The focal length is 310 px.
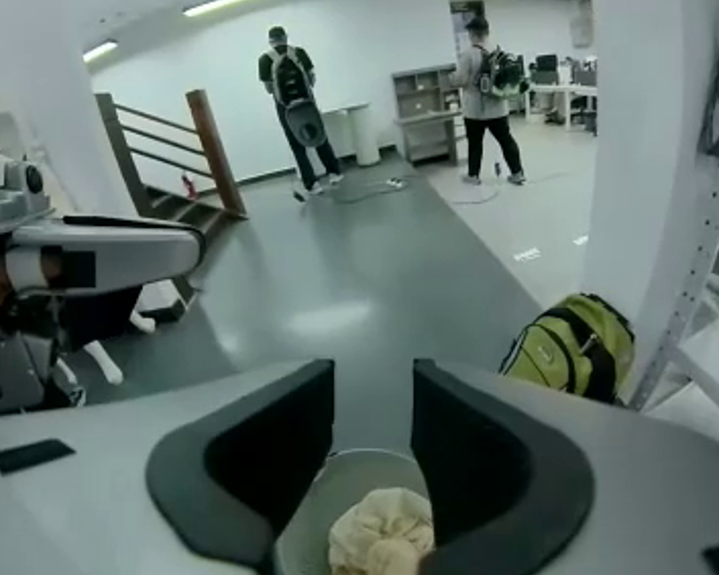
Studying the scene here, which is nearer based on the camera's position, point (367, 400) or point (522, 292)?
point (367, 400)

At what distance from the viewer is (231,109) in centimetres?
318.8

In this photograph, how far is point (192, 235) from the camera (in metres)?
0.169

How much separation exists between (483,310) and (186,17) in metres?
4.314

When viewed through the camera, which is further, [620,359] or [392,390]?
[392,390]

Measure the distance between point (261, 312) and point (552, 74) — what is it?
5308mm

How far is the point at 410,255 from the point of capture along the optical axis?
174.2 centimetres

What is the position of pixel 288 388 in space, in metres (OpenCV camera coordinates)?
(-0.021, 0.031, 0.093)

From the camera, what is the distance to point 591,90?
300.6 cm

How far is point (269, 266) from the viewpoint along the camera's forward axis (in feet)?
6.495

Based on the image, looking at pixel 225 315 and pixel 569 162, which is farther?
pixel 569 162

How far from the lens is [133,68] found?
106.54 inches

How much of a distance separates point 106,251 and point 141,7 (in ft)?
13.945

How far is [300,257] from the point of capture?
1.984 meters

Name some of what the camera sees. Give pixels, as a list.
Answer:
- hall (292, 102)
- basket (296, 553)

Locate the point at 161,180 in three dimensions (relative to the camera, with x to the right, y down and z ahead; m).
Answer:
(-2.562, -1.250, 3.418)

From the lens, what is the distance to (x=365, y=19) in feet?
8.984

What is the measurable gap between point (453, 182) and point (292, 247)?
1.921 m
